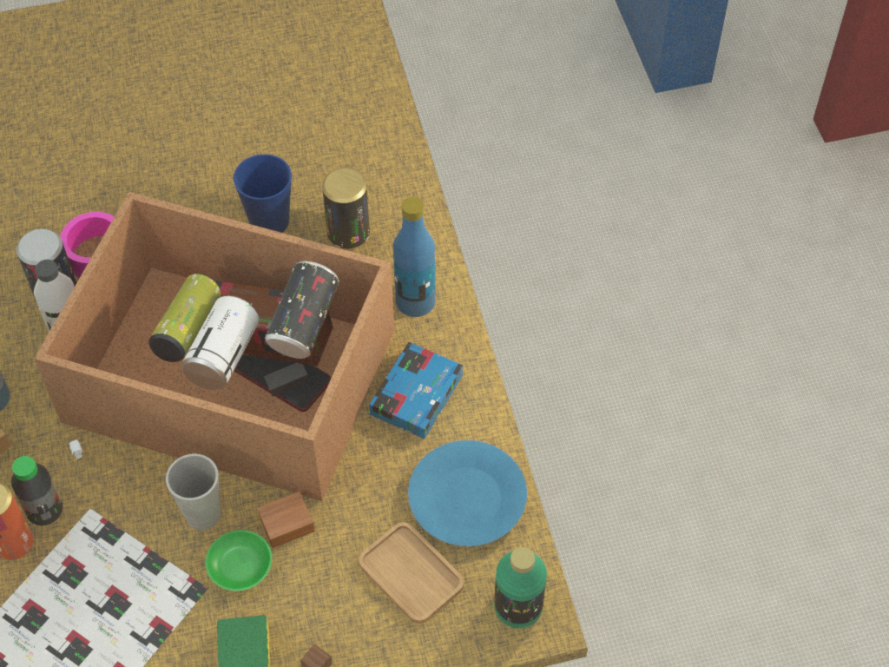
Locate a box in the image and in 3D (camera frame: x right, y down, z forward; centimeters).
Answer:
(416,390), at (-4.0, 8.1, 220.8)

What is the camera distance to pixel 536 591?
1959 millimetres

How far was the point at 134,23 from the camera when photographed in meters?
2.65

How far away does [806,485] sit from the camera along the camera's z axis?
3.22m

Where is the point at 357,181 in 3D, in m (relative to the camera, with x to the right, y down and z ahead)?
(-0.130, -0.226, 2.302)

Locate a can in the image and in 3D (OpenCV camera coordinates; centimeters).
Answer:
(220, 343), at (-30.2, 1.3, 209.4)

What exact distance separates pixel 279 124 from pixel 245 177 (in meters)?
0.20

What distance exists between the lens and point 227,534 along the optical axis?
2.10 m

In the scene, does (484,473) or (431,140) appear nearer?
(484,473)

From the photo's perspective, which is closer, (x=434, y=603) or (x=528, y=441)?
(x=434, y=603)

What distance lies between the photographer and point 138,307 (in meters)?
2.32

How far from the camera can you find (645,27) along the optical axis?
12.429 ft

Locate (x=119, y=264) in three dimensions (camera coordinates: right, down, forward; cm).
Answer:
(-47.0, -10.0, 223.9)

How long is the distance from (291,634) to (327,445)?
25.3 cm

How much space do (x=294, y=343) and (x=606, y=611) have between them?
122.9cm

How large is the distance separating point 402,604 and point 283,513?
206 mm

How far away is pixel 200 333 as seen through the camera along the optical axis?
211.6cm

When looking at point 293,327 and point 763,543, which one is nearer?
point 293,327

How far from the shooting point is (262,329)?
218.3 centimetres
